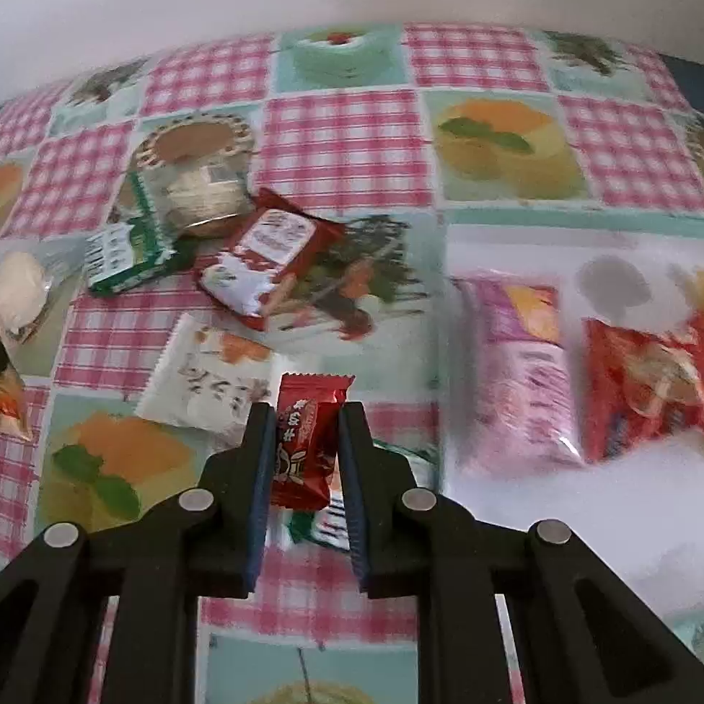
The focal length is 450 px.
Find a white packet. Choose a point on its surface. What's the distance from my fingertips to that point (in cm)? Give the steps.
Where the fingertips would meet: at (304, 420), depth ≈ 12.9 cm
White packet: at (203, 386), depth ≈ 22.3 cm
Forward = object depth - fingertip depth = 22.3 - 12.9 = 9.4 cm
Right of the fingertips ≈ -5.1 cm
Down from the fingertips ≈ 0.9 cm
Total distance = √(forward² + right² + down²) = √(9.4² + (-5.1)² + 0.9²) = 10.7 cm
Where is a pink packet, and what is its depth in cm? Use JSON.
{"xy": [521, 368], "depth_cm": 17.5}
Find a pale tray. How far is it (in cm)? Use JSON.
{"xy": [618, 238], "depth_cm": 22.6}
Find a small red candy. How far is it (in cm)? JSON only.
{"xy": [304, 451], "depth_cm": 11.1}
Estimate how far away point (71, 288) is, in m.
0.295
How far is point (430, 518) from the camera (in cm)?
6.8
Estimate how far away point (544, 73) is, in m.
0.315
